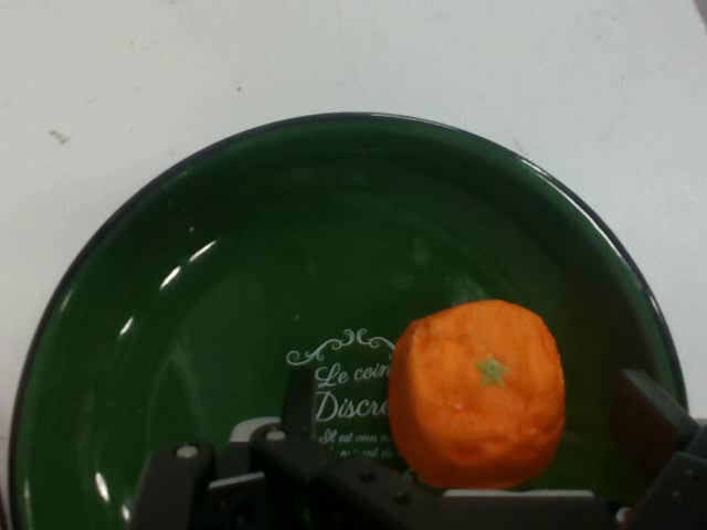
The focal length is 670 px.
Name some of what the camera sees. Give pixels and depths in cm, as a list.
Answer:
- green plate (221,332): 26.3 cm
- orange fruit (477,391): 21.3 cm

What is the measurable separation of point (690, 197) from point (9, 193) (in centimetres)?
28.8

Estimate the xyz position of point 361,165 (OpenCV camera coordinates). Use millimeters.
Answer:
(3, -39, 261)

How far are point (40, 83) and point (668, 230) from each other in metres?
0.28

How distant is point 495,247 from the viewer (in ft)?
0.86

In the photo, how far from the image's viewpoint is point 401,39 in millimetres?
303

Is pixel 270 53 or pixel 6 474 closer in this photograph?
pixel 6 474

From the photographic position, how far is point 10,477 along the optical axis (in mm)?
223

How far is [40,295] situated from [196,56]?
0.13 metres

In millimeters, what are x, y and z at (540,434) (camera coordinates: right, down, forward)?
(59, 54, 211)

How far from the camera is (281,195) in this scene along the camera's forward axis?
0.27 m

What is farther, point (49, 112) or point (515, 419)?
point (49, 112)

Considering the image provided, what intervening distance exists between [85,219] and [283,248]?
89mm

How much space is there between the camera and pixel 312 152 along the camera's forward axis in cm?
25.9

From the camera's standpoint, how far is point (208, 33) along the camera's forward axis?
0.31 metres

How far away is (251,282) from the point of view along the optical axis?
0.27 metres

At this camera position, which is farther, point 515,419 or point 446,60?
point 446,60

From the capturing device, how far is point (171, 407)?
254 mm
